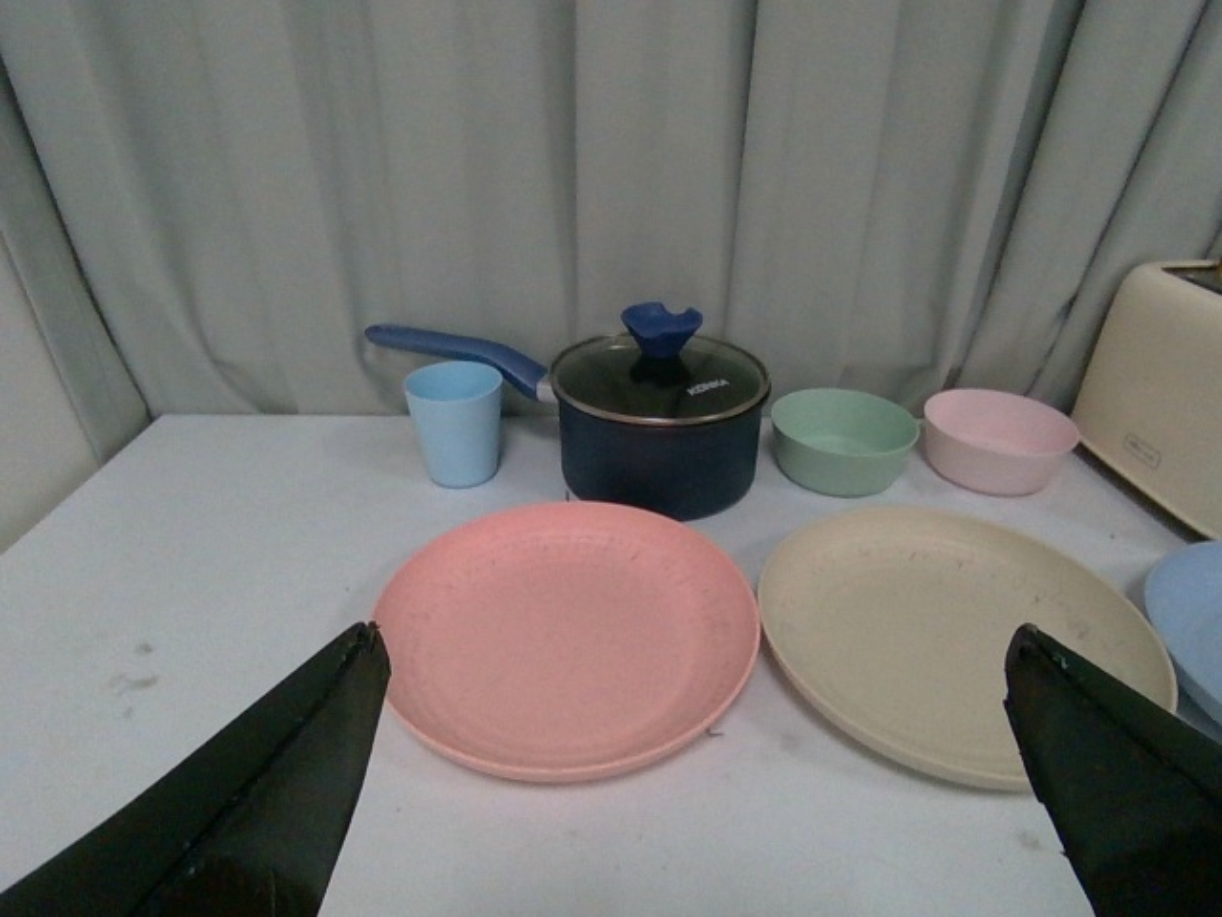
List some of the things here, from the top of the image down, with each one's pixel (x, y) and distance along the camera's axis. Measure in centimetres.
gray curtain: [905, 201], 60.1 cm
cream toaster: [1148, 404], 58.9 cm
light blue cup: [455, 407], 57.0 cm
gray curtain: [109, 409], 65.9 cm
pink bowl: [991, 442], 67.1 cm
green bowl: [833, 442], 67.4 cm
dark blue saucepan: [745, 459], 58.2 cm
beige plate: [898, 625], 47.2 cm
pink plate: [548, 640], 47.1 cm

